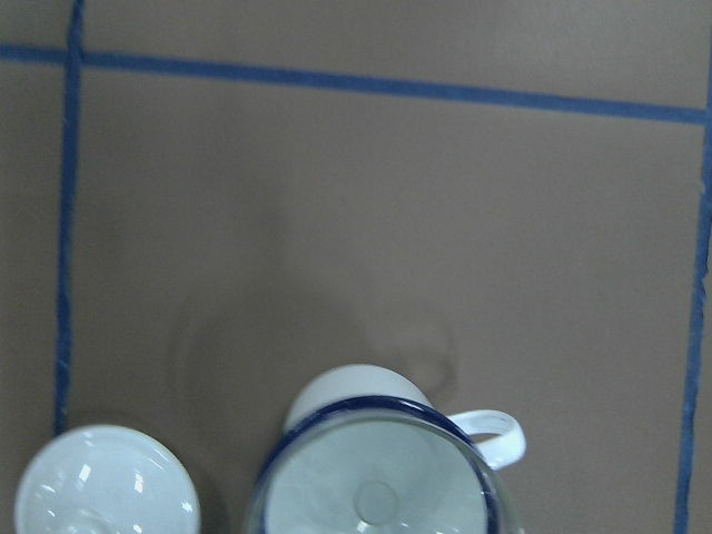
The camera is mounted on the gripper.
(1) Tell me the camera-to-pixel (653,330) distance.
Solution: About 33.3 cm
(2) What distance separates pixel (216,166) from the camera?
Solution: About 31.8 cm
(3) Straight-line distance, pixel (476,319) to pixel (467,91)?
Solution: About 14.3 cm
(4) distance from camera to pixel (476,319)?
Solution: About 32.8 cm
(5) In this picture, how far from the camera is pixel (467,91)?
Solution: About 32.2 cm
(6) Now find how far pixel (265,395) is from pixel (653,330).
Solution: About 25.3 cm
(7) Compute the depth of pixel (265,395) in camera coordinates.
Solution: About 32.5 cm
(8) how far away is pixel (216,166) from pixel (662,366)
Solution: About 31.2 cm
